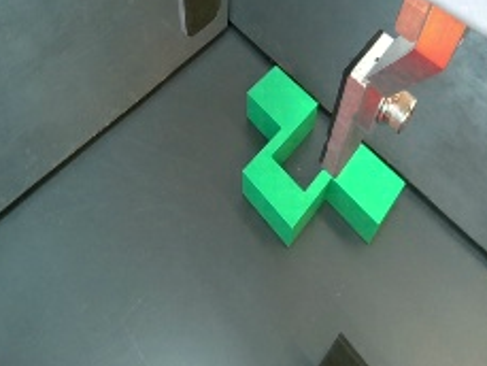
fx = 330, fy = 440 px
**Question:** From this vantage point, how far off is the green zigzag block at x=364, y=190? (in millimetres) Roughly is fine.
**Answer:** 297 mm

